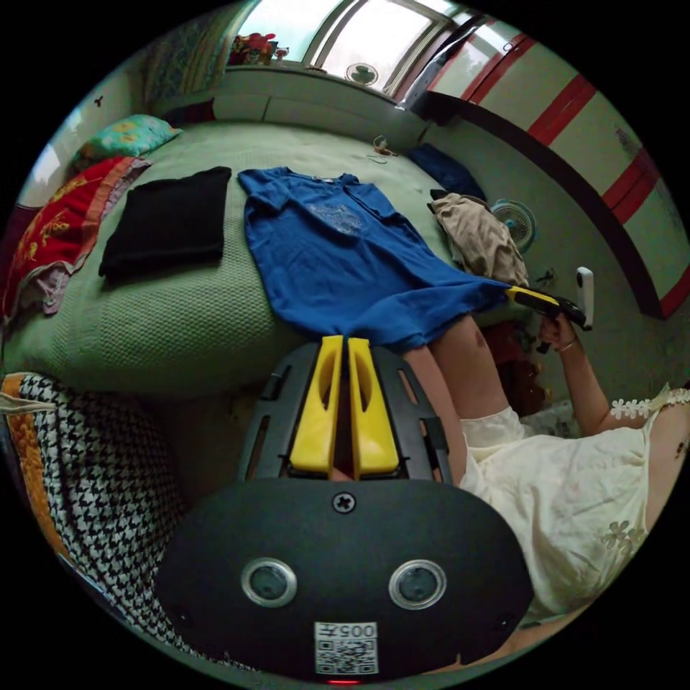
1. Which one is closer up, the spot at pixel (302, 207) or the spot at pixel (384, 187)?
the spot at pixel (302, 207)
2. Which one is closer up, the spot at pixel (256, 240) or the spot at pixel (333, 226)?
the spot at pixel (256, 240)
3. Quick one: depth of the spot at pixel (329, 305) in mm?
414mm
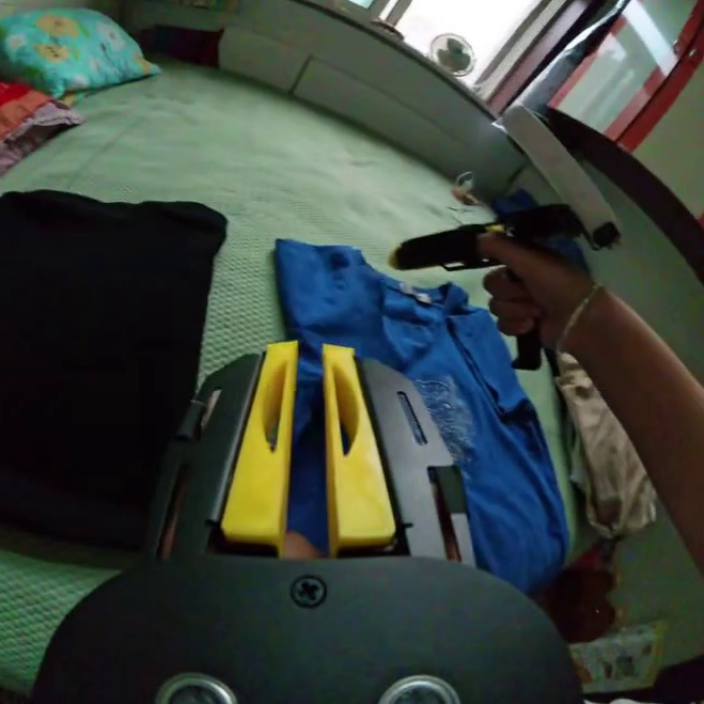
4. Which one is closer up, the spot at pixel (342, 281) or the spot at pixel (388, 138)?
the spot at pixel (342, 281)
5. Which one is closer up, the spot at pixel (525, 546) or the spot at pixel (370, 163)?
the spot at pixel (525, 546)
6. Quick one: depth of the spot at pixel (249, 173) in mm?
520mm
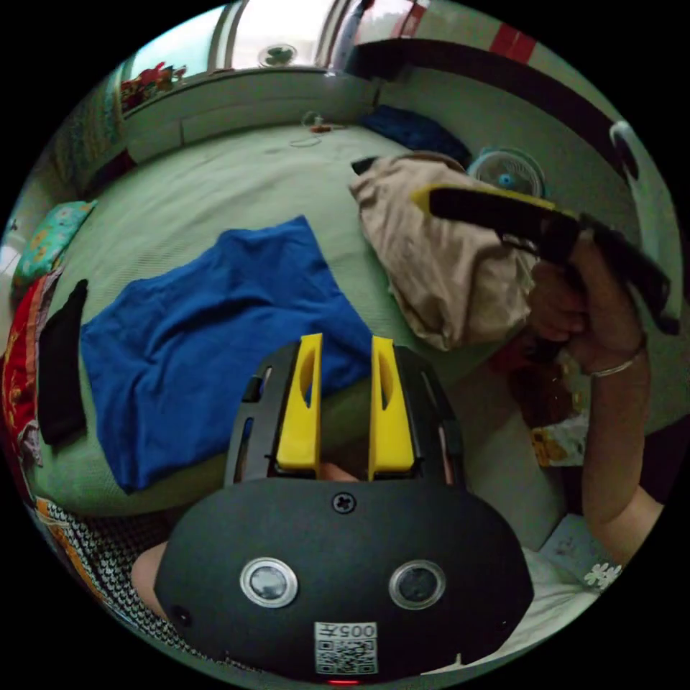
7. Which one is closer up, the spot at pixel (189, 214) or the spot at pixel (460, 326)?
the spot at pixel (460, 326)
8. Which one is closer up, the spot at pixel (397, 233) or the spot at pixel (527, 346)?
the spot at pixel (397, 233)
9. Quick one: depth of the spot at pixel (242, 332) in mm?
306mm
